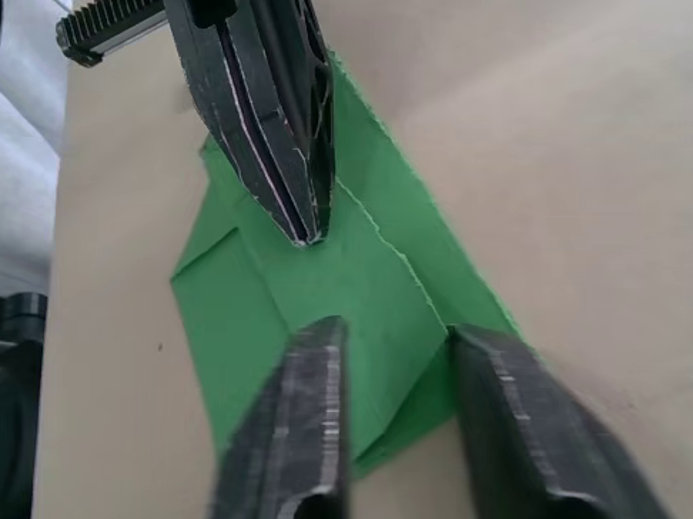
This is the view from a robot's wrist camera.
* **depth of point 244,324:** 133 millimeters
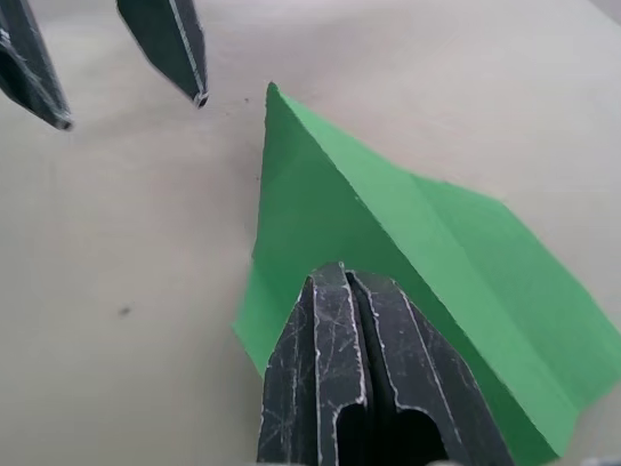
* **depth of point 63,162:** 181 millimeters
